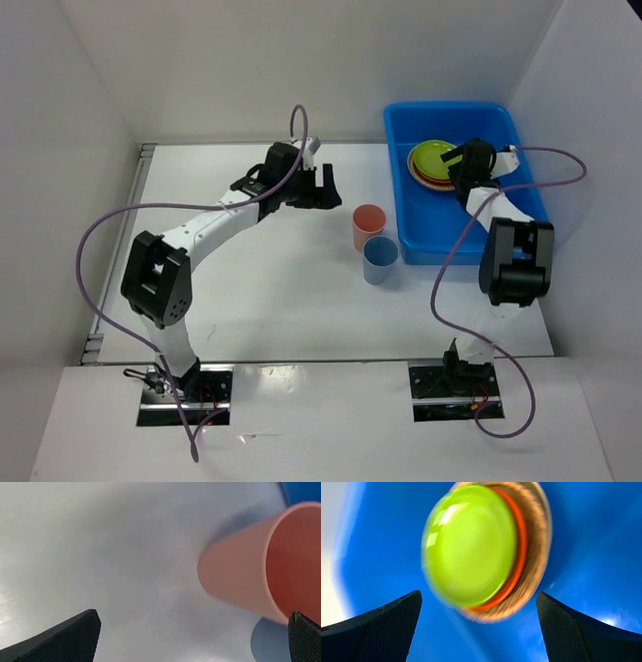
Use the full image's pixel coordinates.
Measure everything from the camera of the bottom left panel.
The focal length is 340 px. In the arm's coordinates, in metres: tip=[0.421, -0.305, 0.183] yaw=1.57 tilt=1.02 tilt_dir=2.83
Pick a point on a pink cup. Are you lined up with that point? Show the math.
Pink cup: pixel (284, 564)
Spot straight below the gripper: (114, 606)
Gap right in the picture ≈ 0.125 m
Gap up in the picture ≈ 0.038 m
Picture right, in the arm's axes = (cos(yaw), sin(yaw)) = (cos(1.57), sin(1.57)) = (0.001, 1.000)
Picture up, in the arm's axes = (-sin(yaw), cos(yaw)) = (-1.000, 0.001)
Move = gap right · picture right + gap up · picture up = 0.125 · (0.001, 1.000) + 0.038 · (-1.000, 0.001) = (-0.038, 0.125) m
New position = tip + move = (0.421, -0.305) + (-0.038, 0.125) = (0.383, -0.180) m
Distance to move = √((-0.038)² + 0.125²) = 0.131 m
Lined up (within 0.02 m)? 0.131 ≥ 0.02, so no
